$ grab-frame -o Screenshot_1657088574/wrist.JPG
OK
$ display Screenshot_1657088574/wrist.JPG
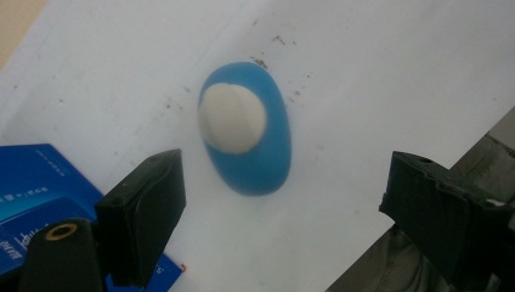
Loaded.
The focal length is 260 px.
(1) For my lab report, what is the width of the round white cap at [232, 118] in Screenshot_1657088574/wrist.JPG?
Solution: roughly 3 centimeters
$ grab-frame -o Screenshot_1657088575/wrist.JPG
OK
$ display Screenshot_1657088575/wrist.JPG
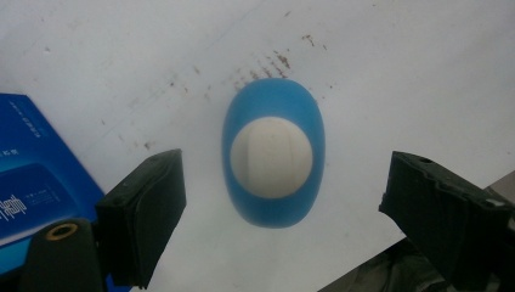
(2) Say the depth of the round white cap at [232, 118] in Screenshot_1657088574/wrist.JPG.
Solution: roughly 12 centimeters
